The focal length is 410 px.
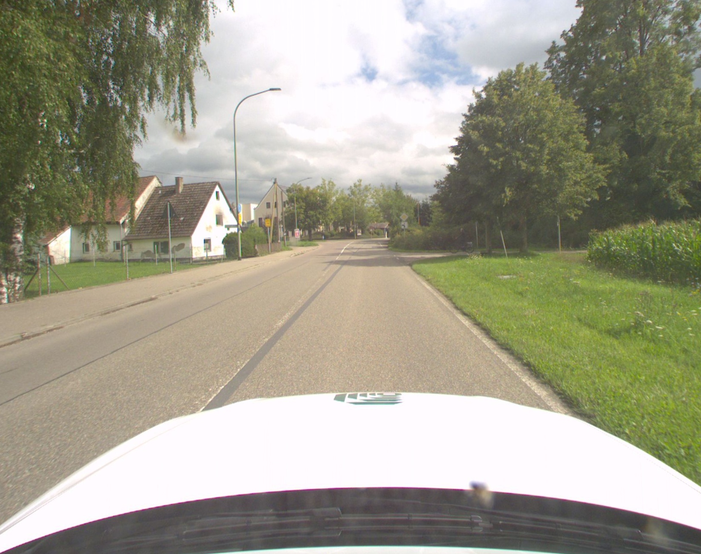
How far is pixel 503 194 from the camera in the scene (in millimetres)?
18460

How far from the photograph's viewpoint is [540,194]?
20.7 meters

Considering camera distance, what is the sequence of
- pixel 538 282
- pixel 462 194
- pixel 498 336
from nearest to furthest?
pixel 498 336 → pixel 538 282 → pixel 462 194

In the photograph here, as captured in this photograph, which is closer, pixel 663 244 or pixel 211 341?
pixel 211 341

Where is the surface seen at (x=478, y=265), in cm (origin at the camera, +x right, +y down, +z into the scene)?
(487, -44, 1561)

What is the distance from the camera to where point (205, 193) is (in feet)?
130

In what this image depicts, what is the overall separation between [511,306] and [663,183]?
26.4 metres

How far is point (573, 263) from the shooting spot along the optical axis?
661 inches

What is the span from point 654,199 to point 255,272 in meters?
28.7

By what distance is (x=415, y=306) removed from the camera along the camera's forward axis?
8.93m

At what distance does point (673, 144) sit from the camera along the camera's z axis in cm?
2222

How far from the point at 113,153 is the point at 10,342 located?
8609 millimetres

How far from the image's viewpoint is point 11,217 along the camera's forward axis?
33.2 feet

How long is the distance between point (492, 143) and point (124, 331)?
1789cm

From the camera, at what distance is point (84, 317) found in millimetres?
8416

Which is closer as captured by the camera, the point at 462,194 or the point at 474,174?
the point at 474,174

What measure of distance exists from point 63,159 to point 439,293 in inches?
376

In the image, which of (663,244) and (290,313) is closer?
(290,313)

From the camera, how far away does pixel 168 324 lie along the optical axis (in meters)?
7.68

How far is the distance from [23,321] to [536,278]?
479 inches

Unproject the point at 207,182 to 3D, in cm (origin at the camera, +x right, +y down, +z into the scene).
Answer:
(-1398, -924, 4045)

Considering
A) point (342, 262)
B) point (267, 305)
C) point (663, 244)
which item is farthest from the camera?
point (342, 262)

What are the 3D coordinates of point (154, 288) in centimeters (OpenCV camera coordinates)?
(-568, 31, 1231)
